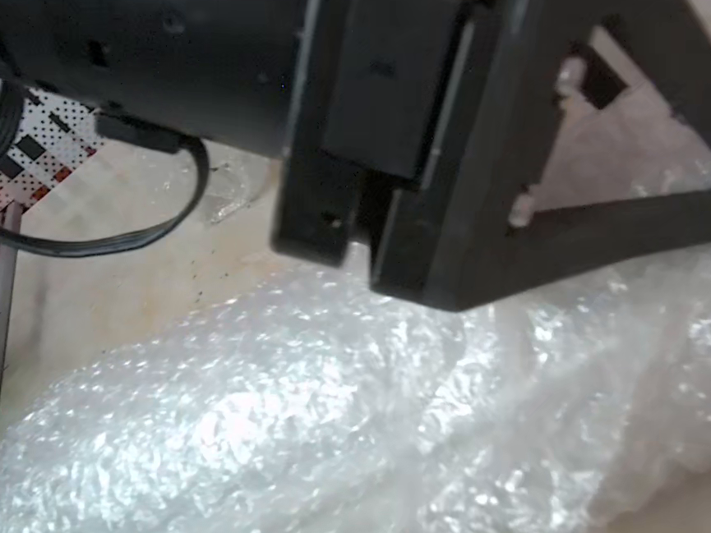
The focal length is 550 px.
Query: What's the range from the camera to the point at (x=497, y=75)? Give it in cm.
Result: 8.8 cm
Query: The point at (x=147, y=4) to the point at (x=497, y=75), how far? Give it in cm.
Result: 6.8 cm
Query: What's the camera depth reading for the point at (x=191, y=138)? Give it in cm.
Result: 13.8 cm
